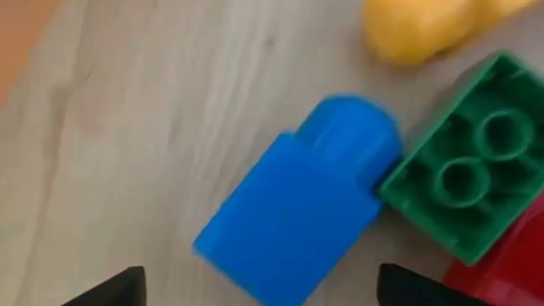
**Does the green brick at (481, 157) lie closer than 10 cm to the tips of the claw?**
Yes.

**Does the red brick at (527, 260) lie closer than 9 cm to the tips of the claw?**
Yes.

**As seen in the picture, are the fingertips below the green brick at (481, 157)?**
Yes.

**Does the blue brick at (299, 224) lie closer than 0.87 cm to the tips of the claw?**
No.

